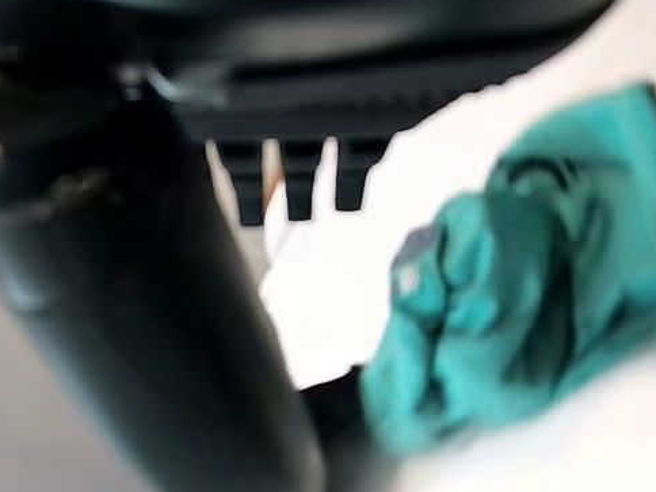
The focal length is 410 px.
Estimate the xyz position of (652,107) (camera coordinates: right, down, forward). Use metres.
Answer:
(0.148, -0.064, 0.196)

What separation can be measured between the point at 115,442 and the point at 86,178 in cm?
5.5

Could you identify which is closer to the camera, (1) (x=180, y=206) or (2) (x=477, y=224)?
(1) (x=180, y=206)

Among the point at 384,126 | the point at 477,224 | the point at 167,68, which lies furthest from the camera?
the point at 477,224

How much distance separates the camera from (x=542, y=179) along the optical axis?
240 mm

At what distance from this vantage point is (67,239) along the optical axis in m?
0.060

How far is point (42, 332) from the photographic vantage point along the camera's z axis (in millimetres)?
67

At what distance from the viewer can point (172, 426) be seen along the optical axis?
0.079 meters

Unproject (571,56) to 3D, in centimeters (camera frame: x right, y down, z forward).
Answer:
(22.9, -18.0, 39.9)

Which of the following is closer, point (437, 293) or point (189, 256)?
point (189, 256)

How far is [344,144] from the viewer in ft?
0.352

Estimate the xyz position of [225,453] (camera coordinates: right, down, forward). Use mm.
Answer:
(-22, 43, 86)

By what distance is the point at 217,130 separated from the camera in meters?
0.073

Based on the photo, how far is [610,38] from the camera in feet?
1.138

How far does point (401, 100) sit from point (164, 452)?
80 mm

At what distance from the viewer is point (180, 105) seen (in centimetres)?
6.3

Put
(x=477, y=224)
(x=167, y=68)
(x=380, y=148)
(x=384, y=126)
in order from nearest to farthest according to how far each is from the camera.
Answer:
(x=167, y=68), (x=384, y=126), (x=380, y=148), (x=477, y=224)

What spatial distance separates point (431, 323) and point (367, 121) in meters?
0.201

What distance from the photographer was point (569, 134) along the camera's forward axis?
23.5 centimetres

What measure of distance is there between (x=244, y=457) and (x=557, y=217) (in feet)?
0.677

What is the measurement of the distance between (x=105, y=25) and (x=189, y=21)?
0.035 ft

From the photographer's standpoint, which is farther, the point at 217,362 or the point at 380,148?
the point at 380,148
